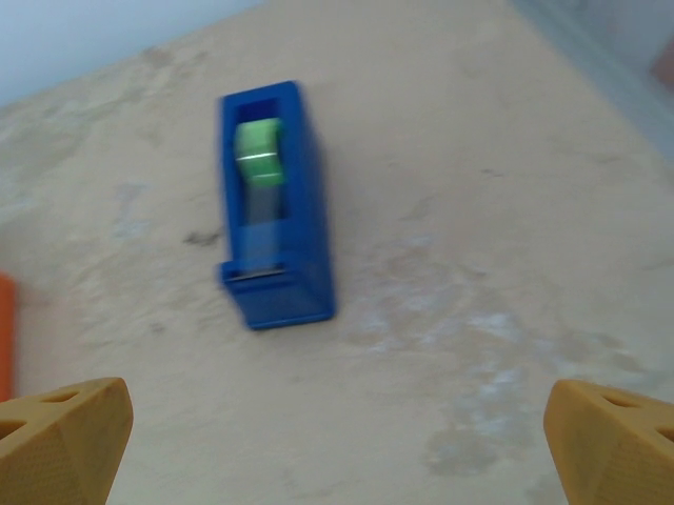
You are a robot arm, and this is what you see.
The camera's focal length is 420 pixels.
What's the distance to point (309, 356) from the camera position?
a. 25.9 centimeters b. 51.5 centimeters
a
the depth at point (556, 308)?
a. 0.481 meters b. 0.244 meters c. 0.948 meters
b
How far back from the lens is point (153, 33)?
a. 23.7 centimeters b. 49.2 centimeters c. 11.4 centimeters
b
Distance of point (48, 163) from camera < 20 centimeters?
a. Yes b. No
b
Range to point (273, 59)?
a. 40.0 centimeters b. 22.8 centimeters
a
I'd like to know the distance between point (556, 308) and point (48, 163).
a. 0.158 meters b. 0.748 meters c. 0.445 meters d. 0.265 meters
c
